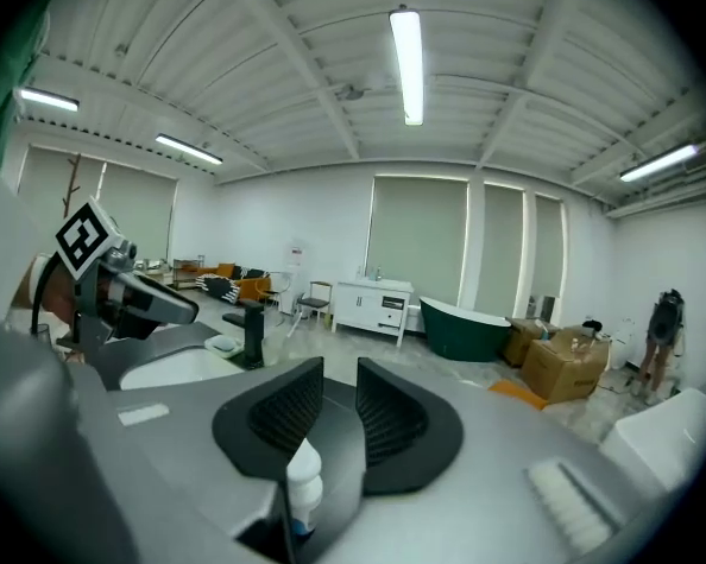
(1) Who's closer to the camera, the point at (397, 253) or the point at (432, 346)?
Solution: the point at (432, 346)
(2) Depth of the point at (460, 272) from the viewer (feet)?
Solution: approximately 8.0 ft
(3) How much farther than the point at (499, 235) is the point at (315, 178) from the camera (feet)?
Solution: approximately 2.1 ft
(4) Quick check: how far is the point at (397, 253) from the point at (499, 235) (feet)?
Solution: approximately 5.1 ft
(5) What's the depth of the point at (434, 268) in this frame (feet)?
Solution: approximately 8.3 ft
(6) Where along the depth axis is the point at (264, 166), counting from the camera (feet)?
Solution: approximately 9.0 ft
